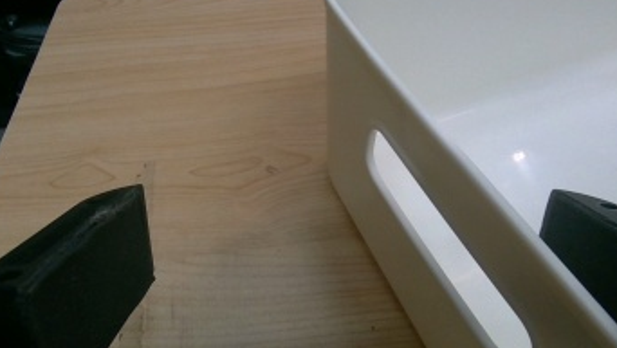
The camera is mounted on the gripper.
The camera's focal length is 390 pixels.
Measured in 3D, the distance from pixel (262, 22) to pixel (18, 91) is 1122mm.
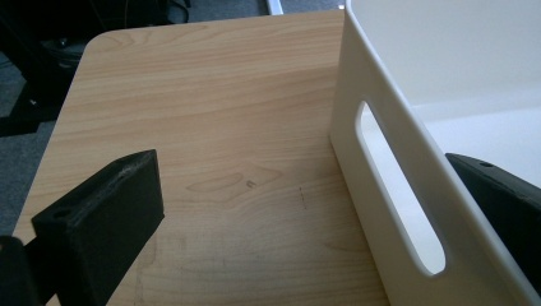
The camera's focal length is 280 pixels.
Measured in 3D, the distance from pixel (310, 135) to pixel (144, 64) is 170mm.
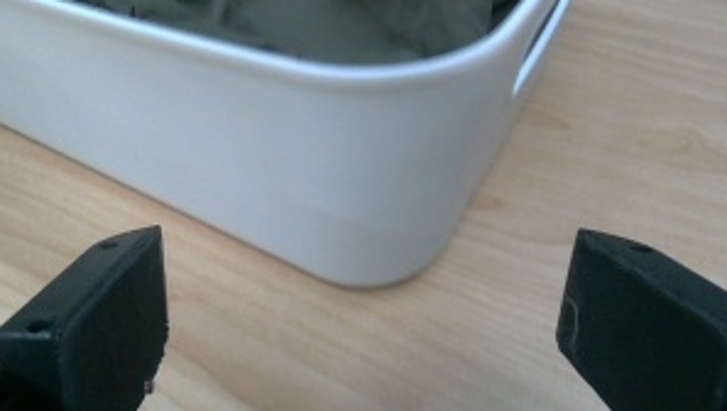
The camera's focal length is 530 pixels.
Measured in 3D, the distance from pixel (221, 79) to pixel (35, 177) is 144mm.
